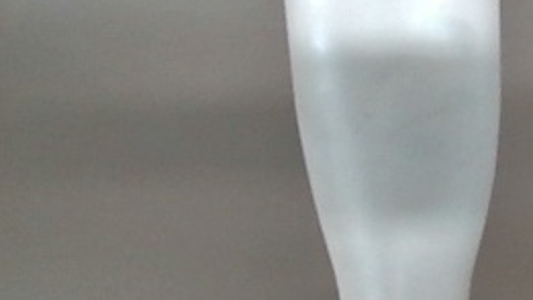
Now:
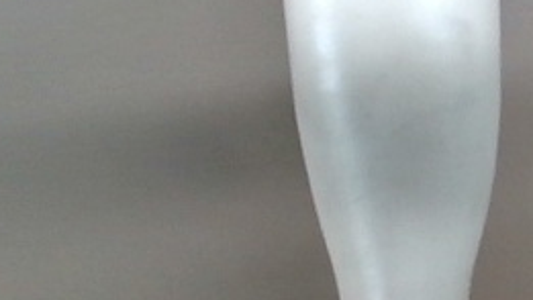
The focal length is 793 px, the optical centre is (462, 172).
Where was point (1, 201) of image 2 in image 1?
[512, 176]
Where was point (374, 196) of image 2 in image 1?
moved
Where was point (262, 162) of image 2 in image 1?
out of view
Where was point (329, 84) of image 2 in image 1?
moved
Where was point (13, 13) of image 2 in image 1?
out of view
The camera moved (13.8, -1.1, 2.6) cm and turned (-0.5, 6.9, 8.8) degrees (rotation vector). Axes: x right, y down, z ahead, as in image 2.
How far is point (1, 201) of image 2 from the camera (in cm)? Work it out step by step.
In image 1: (512, 176)
Lens distortion: too large to triangulate
Estimated depth ≈ 26.3 cm
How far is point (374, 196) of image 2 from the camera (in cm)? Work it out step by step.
In image 1: it moved, so can't triangulate
Estimated depth ≈ 15.1 cm
